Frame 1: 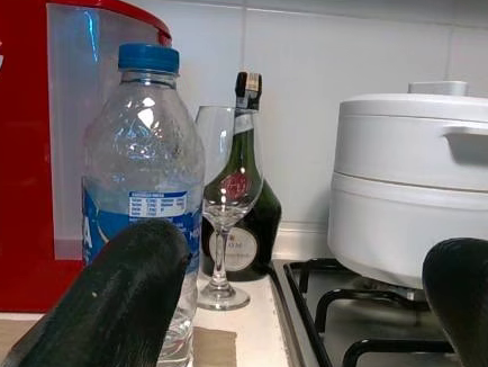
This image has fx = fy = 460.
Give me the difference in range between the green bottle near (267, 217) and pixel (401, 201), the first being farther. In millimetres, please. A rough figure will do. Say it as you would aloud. One hundred fifty-two millimetres.
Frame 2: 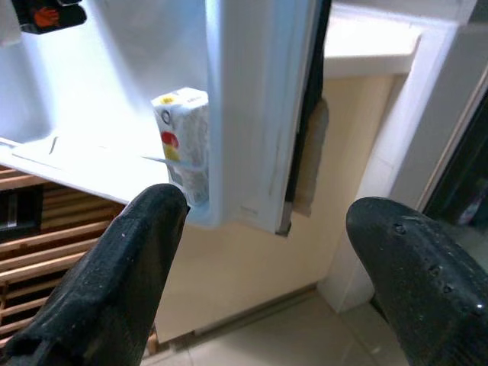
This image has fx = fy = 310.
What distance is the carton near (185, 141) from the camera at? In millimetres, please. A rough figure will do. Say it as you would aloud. Two hundred forty-two millimetres.
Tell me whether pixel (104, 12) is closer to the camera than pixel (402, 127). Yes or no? Yes.
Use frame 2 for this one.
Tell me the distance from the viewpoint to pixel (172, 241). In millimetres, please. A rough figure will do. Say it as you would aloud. Ninety-one millimetres.
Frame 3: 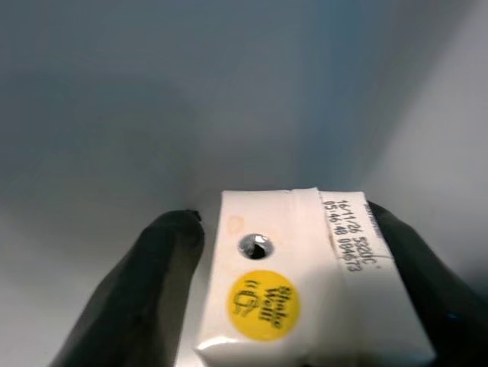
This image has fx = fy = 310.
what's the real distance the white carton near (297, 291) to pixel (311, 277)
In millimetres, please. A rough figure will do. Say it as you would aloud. Four millimetres.
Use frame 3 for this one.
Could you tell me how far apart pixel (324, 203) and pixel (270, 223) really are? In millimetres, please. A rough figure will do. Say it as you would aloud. Fifteen millimetres.
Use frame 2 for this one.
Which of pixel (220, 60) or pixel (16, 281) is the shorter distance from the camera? Pixel (220, 60).
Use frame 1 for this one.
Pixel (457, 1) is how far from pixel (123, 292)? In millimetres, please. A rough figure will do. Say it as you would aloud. Six hundred fifty-seven millimetres.
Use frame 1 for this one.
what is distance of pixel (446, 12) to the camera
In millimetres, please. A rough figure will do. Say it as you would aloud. Five hundred ninety-six millimetres.
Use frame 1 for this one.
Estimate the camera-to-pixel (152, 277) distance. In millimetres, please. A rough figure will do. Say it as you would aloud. Seventy-eight millimetres.
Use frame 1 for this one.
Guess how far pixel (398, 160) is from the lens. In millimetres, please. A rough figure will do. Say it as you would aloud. Three hundred seventy-seven millimetres.
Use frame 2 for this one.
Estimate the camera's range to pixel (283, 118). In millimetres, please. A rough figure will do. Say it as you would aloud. Two hundred fifty-nine millimetres.
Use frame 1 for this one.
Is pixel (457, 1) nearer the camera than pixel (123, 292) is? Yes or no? No.
